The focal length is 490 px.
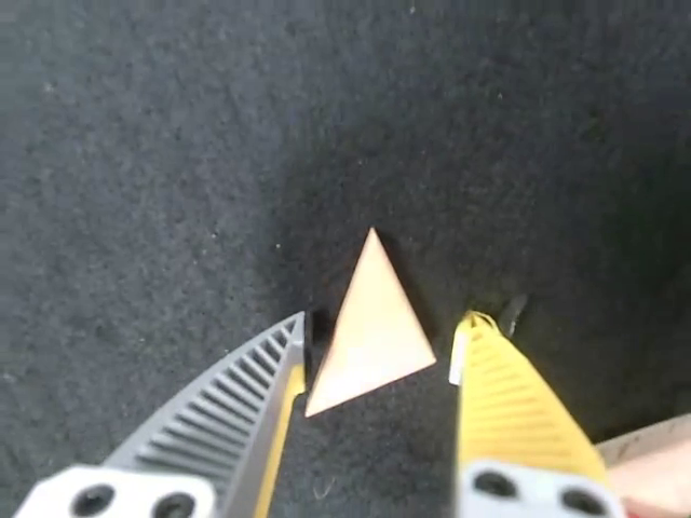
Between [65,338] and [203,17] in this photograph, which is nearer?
[203,17]

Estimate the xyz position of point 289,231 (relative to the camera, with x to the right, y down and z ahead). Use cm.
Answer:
(-1.0, -0.5, 11.2)

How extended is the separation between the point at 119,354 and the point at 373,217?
0.07 meters

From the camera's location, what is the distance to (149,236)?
11.4 centimetres

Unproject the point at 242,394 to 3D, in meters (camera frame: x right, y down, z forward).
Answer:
(-0.018, 0.028, 0.095)

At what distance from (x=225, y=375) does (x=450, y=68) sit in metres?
0.08

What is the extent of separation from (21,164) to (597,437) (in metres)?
0.15

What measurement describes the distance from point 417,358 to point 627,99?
7.1 centimetres

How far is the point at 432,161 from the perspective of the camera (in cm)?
10.4

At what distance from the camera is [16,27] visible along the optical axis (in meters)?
0.10

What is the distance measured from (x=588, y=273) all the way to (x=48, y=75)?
0.12 metres

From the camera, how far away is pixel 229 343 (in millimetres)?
120

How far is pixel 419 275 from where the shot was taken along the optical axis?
0.371 feet

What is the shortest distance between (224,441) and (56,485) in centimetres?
2.5

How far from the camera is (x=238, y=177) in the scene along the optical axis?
108mm

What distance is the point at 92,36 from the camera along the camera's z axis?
0.330 ft

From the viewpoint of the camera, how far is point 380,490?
0.13 meters

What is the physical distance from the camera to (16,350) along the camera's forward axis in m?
0.12

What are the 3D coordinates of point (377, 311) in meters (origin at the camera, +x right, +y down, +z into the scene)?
(0.010, 0.014, 0.115)

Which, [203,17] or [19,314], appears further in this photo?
[19,314]
